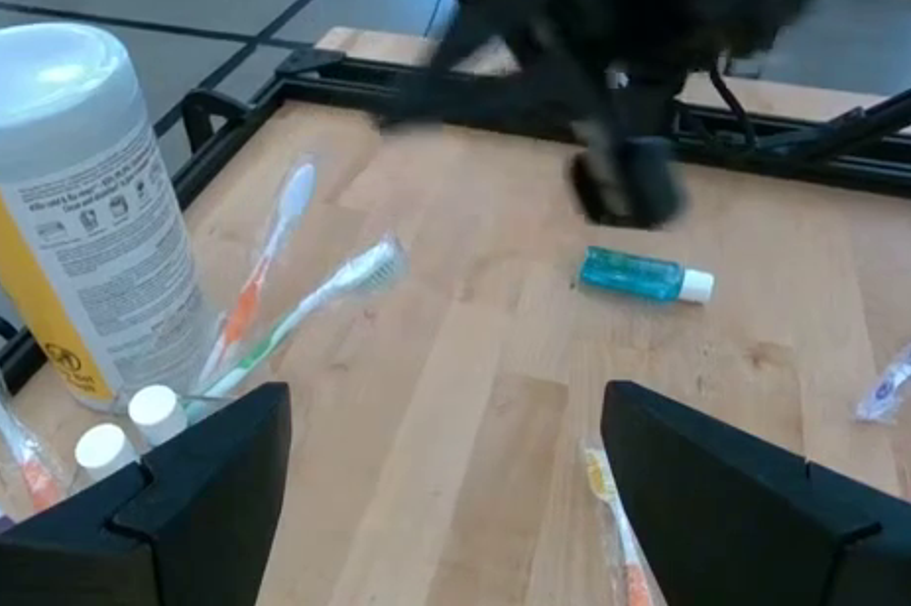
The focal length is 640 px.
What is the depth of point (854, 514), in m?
0.062
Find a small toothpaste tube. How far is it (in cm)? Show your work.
Position in the image: (652, 278)
Edge pixels: (584, 264), (711, 291)
Span in pixels = sqrt((711 - 584)^2 + (291 - 264)^2) = 130 px
Actual span: about 8.9 cm
Depth = focal length * actual span / span in pixels = 640 * 8.9 / 130 = 43.8 cm
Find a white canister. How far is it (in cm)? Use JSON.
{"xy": [18, 111], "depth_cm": 27.0}
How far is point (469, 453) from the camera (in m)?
0.382
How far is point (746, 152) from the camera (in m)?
0.551
